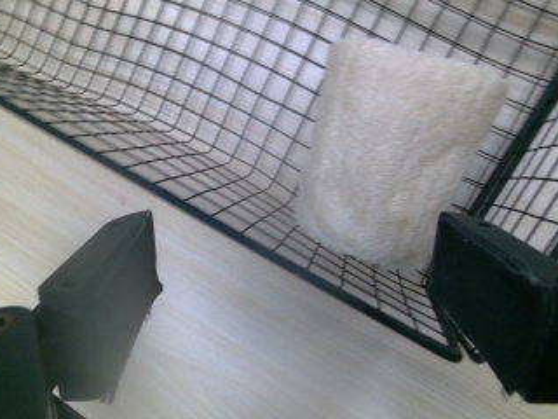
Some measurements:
Depth-wise, which is further back, point (13, 145) or point (353, 364)?
point (13, 145)
Tell me which of point (44, 203) and point (321, 222) sits nearer to the lens.
point (321, 222)
Find a white fuzzy roll and give the pixel.
(398, 147)
